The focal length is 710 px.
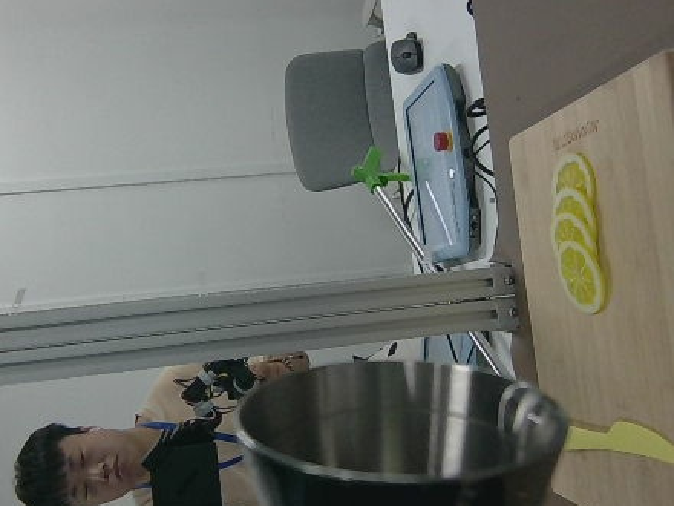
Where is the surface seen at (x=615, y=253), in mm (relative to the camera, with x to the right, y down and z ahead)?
(200, 1, 514)

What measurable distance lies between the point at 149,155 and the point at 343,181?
90.0cm

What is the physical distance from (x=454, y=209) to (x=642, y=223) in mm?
623

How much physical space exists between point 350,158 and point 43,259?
1189 mm

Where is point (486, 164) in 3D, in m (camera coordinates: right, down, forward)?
(0.214, -0.126, 1.022)

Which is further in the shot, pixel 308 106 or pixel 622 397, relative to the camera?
pixel 308 106

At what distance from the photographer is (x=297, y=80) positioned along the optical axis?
2144 millimetres

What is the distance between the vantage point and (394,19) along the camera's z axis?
141.6 centimetres

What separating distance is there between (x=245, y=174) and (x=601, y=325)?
7.282ft

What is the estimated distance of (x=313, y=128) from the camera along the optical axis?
2.114m

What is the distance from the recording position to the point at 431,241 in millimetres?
1224

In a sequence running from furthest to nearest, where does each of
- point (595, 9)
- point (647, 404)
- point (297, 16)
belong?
point (297, 16) > point (595, 9) > point (647, 404)

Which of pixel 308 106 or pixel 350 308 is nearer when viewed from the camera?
pixel 350 308

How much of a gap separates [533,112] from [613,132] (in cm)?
16.0

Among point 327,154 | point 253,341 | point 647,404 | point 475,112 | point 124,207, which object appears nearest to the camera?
point 647,404

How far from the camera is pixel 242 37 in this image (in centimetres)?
274.7

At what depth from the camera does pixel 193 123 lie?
266.7cm

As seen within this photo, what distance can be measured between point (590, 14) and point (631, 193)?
15.4 centimetres

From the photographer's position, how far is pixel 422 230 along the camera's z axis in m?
1.253

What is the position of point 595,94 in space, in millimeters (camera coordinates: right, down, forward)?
(188, -116, 521)

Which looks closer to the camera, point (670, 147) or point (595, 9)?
point (670, 147)

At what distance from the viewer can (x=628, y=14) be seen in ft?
1.642

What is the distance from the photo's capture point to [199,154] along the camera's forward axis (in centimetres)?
265.3
